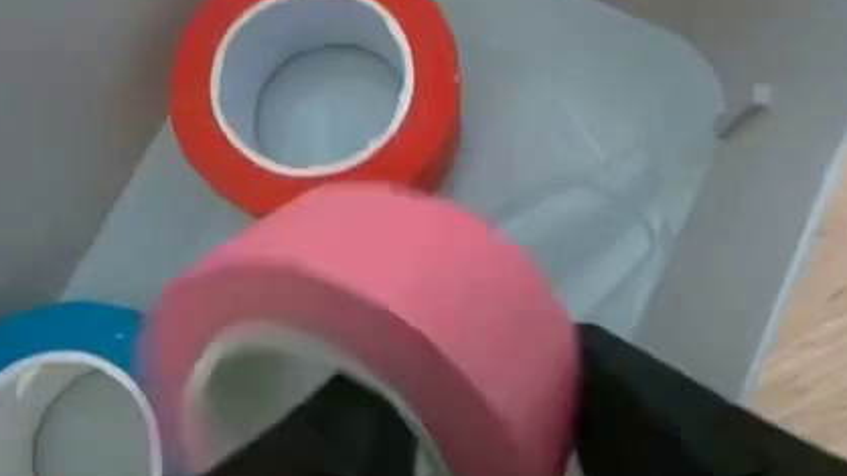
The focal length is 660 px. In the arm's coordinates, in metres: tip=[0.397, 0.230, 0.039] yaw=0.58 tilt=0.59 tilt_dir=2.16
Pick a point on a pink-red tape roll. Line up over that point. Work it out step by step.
Pink-red tape roll: at (383, 343)
Going straight down, the gripper lands at: (487, 342)
Gap right in the image ~ -0.015 m
Gap up in the image ~ -0.002 m
Image right, in the arm's axes = (cos(yaw), sin(yaw)) = (cos(0.58), sin(0.58)) = (0.836, 0.548)
Image up, in the arm's axes = (-sin(yaw), cos(yaw)) = (-0.548, 0.836)
Move = gap right * image right + gap up * image up = -0.015 * (0.836, 0.548) + (-0.002) * (-0.548, 0.836) = (-0.011, -0.010) m
New position = tip + move = (0.397, 0.230) + (-0.011, -0.010) = (0.386, 0.220) m
Distance to move = sqrt((-0.011)**2 + (-0.010)**2) = 0.015 m
Already lined up (within 0.02 m)? 0.015 < 0.02, so yes
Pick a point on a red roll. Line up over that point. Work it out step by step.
Red roll: at (317, 67)
Going straight down, the gripper lands at: (487, 342)
Gap right in the image ~ -0.036 m
Gap up in the image ~ 0.067 m
Image right, in the arm's axes = (cos(yaw), sin(yaw)) = (cos(0.58), sin(0.58)) = (0.836, 0.548)
Image up, in the arm's axes = (-sin(yaw), cos(yaw)) = (-0.548, 0.836)
Move = gap right * image right + gap up * image up = -0.036 * (0.836, 0.548) + 0.067 * (-0.548, 0.836) = (-0.067, 0.036) m
New position = tip + move = (0.397, 0.230) + (-0.067, 0.036) = (0.330, 0.266) m
Distance to move = sqrt((-0.067)**2 + 0.036**2) = 0.076 m
Already lined up (within 0.02 m)? 0.076 >= 0.02, so no
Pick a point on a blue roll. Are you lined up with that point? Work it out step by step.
Blue roll: at (19, 404)
Going straight down, the gripper lands at: (487, 342)
Gap right in the image ~ -0.096 m
Gap up in the image ~ -0.010 m
Image right, in the arm's axes = (cos(yaw), sin(yaw)) = (cos(0.58), sin(0.58)) = (0.836, 0.548)
Image up, in the arm's axes = (-sin(yaw), cos(yaw)) = (-0.548, 0.836)
Move = gap right * image right + gap up * image up = -0.096 * (0.836, 0.548) + (-0.010) * (-0.548, 0.836) = (-0.075, -0.061) m
New position = tip + move = (0.397, 0.230) + (-0.075, -0.061) = (0.322, 0.169) m
Distance to move = sqrt((-0.075)**2 + (-0.061)**2) = 0.097 m
Lined up (within 0.02 m)? 0.097 >= 0.02, so no
